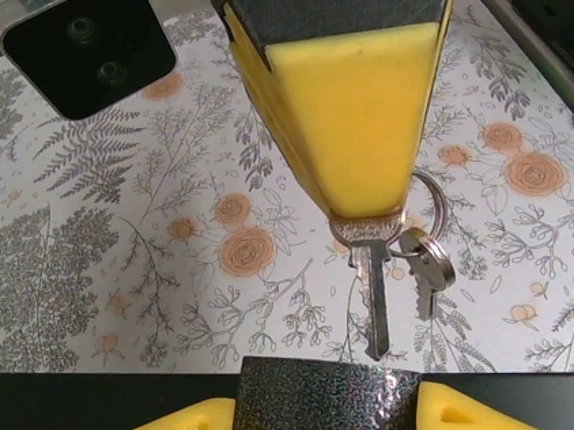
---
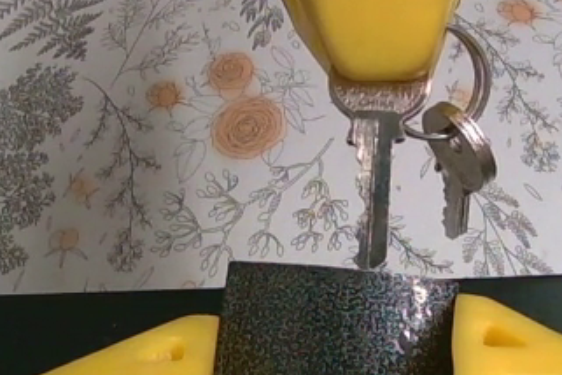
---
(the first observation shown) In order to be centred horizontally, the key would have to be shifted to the left.
